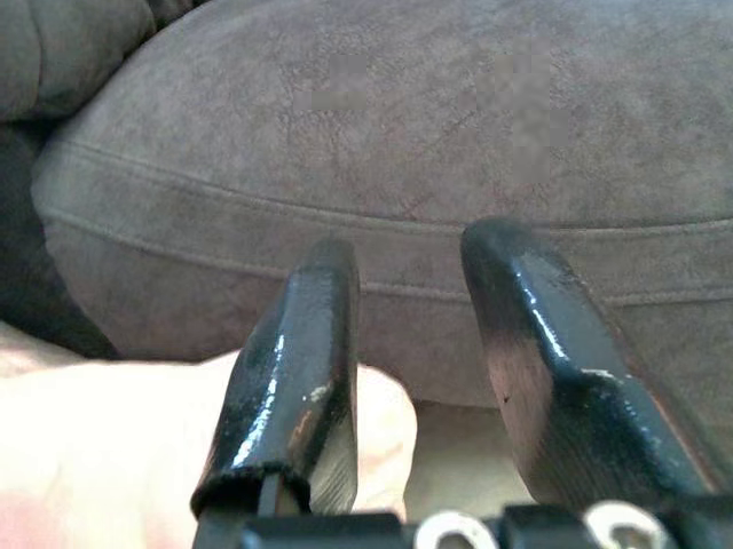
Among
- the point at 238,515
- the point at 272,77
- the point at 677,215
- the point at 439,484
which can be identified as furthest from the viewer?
the point at 439,484

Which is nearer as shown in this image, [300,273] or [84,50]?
[300,273]

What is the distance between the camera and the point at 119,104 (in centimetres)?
24.9

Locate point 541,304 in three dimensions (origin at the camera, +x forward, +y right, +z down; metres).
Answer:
(0.064, 0.024, 0.006)

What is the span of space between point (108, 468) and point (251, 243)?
5.68 inches

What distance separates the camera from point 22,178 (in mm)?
253

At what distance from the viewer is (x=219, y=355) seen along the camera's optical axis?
0.956 ft

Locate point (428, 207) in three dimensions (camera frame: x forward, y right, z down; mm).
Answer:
(226, 31, -28)

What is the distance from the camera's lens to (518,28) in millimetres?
247

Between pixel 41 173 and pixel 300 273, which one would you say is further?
pixel 41 173

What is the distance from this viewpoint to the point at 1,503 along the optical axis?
243 millimetres

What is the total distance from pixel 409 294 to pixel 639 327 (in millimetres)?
123

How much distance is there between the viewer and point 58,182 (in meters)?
0.246

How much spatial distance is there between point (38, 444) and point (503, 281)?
11.18 inches

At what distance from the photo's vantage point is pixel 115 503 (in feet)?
0.792

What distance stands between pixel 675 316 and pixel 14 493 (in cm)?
35.8

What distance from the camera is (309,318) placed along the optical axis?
6.3 centimetres

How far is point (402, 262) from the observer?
0.777 feet

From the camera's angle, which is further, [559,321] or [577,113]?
[577,113]

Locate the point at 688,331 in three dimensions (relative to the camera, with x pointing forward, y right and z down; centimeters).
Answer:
(24.0, 16.9, 3.5)

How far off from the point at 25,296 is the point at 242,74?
22.2cm

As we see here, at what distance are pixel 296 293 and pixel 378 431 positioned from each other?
192 millimetres

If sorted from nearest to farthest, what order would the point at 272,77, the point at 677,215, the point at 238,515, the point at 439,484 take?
the point at 238,515, the point at 677,215, the point at 272,77, the point at 439,484
